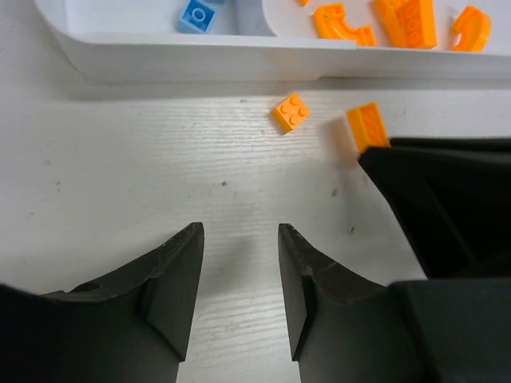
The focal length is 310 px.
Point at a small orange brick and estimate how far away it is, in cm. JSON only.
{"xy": [291, 112], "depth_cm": 17.6}
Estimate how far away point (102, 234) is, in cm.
15.2
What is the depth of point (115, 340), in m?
0.059
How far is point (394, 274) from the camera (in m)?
0.207
